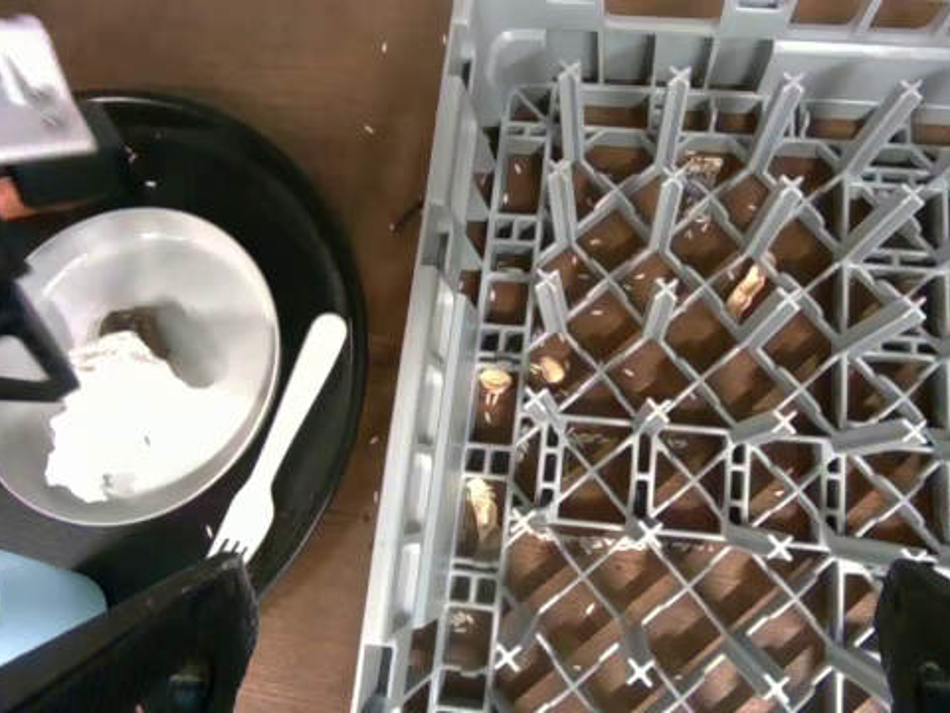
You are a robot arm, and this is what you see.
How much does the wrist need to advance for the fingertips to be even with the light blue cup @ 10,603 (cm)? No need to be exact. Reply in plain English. Along the tool axis, the light blue cup @ 10,603 sits beyond the tool tip by 14 cm.
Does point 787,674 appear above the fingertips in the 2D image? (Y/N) N.
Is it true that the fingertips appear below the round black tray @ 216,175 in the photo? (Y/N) Y.
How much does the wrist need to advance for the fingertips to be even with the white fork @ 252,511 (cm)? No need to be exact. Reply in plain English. Along the tool axis, the white fork @ 252,511 sits beyond the tool tip by 22 cm.
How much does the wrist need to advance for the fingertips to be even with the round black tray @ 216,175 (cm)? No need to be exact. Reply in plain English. Along the tool axis, the round black tray @ 216,175 sits beyond the tool tip by 35 cm.
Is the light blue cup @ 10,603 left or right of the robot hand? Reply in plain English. Measured against the claw, the light blue cup @ 10,603 lies left.
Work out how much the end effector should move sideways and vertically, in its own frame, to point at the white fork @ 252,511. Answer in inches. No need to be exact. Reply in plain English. To line the gripper up with the white fork @ 252,511 in its own frame, it should move 7 in left and 6 in down.
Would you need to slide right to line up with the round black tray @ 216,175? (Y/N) N.
